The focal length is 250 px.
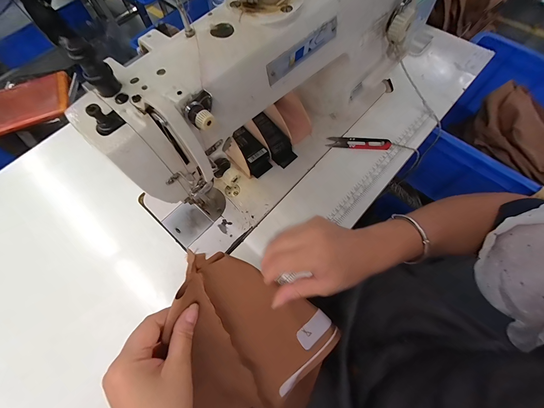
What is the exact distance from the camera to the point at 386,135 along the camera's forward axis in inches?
17.79

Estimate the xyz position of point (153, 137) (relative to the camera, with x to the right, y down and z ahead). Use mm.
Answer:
(-99, -55, 208)

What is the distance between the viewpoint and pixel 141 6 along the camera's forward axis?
108.7cm

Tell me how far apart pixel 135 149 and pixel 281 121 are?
0.848ft

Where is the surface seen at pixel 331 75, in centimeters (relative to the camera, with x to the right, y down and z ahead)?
(9.1, -19.6, 38.2)

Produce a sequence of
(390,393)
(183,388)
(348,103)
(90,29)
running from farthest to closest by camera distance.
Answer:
1. (90,29)
2. (348,103)
3. (390,393)
4. (183,388)

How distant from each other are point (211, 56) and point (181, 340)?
266 millimetres

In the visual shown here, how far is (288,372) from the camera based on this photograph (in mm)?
308

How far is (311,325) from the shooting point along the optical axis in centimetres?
33.1

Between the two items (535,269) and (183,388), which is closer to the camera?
(183,388)

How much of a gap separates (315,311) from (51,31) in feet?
4.857

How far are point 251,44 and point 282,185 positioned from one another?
225mm

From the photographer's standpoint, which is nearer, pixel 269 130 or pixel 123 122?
pixel 123 122

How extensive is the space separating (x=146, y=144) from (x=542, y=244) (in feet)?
1.288

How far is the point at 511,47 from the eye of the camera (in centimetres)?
60.2

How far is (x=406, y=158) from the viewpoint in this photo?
433 mm

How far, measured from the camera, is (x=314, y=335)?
327mm

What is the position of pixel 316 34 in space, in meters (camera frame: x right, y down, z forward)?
(0.047, -0.180, 0.266)

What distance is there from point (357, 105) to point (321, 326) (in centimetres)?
36.8

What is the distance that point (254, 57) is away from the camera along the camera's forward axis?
235mm

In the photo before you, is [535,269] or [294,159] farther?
[294,159]

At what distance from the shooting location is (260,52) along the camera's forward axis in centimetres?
23.7

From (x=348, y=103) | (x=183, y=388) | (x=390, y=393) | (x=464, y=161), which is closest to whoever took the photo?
(x=183, y=388)
